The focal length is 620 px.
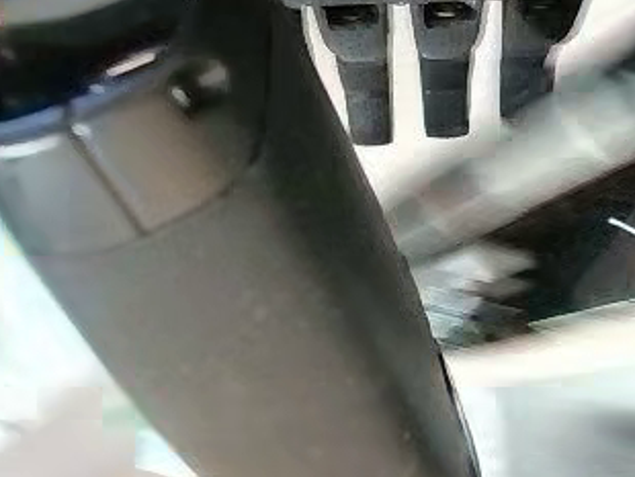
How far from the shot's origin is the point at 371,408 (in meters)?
0.08

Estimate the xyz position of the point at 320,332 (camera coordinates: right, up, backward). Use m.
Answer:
(0.001, -0.010, -0.069)

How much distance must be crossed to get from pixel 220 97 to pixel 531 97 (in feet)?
0.38

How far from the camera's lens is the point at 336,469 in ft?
0.27

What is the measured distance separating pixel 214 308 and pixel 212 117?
0.065ft

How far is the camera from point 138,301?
6.3 centimetres

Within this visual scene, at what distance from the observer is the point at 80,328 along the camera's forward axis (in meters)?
0.07

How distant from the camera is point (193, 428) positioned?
0.252ft

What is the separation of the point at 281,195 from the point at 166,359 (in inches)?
0.89

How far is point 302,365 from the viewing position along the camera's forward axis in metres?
0.07

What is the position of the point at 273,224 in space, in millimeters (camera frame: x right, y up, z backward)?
(-4, 1, -61)

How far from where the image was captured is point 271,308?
2.55 inches

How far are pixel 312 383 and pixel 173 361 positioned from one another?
0.61 inches

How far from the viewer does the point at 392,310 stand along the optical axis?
0.248ft

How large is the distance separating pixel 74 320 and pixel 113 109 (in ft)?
0.09

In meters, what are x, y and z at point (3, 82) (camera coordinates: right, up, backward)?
(-0.027, 0.014, -0.059)

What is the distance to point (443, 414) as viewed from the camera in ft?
0.29
